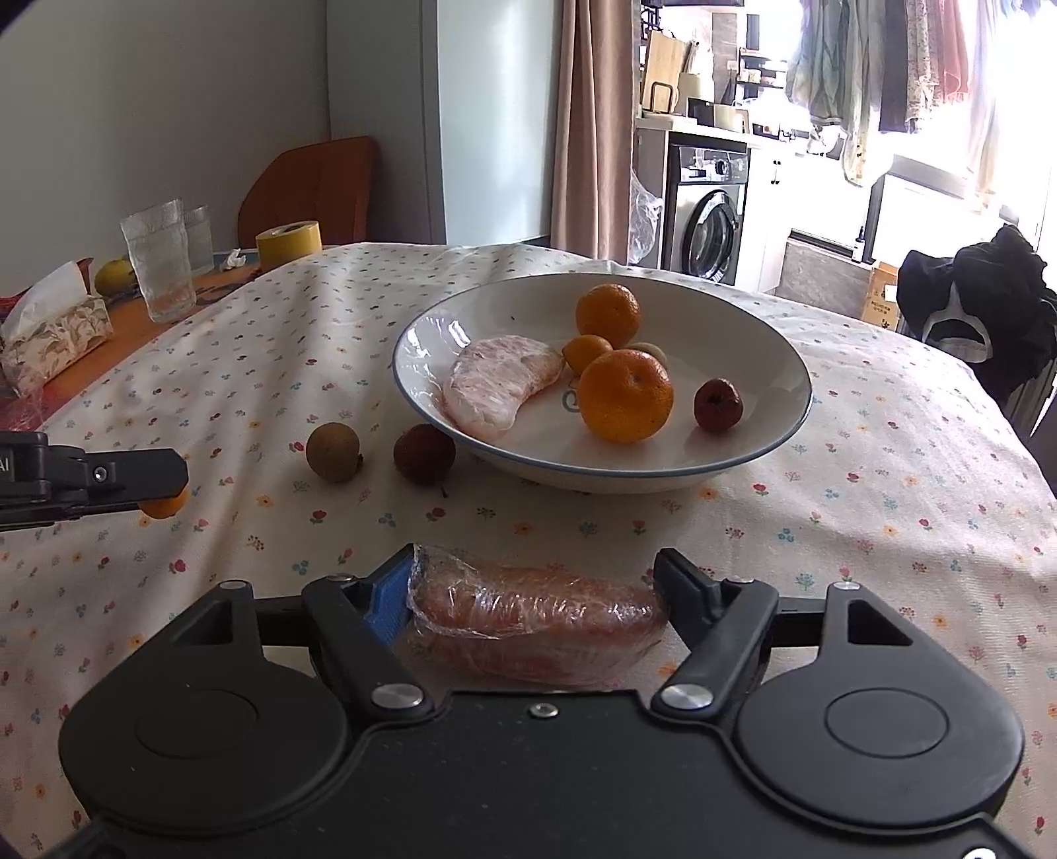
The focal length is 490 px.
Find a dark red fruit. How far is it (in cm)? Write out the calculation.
Pixel: (424, 454)
Edge pixels: (398, 438), (448, 471)
Apparent size = √((448 - 398)² + (471 - 438)²) = 60 px
Physical size ≈ 2.5 cm
Depth = focal length × physical size / apparent size = 490 × 2.5 / 60 = 20.4 cm
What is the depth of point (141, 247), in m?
0.347
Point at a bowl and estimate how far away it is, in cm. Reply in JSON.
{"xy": [760, 343], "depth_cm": 25.2}
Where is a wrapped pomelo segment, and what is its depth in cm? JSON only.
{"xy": [538, 611], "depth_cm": 11.2}
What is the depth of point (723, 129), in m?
1.522
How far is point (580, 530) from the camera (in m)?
0.186
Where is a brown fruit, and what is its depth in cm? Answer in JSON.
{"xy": [333, 450], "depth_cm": 20.0}
